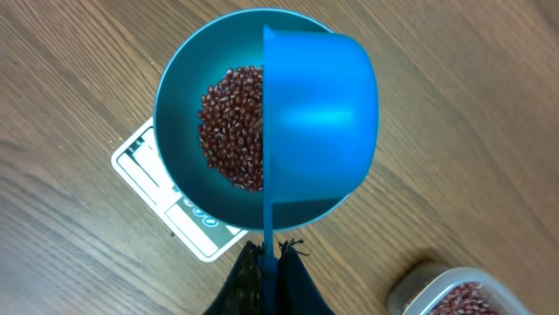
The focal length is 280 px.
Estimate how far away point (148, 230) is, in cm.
30.8
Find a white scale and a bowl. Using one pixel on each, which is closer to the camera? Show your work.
White scale: pixel (208, 236), depth ≈ 29.6 cm
Bowl: pixel (224, 46), depth ≈ 23.2 cm
Depths: 23.2 < 29.6
Closer: bowl
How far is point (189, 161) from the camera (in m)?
0.242
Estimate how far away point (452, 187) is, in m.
0.332
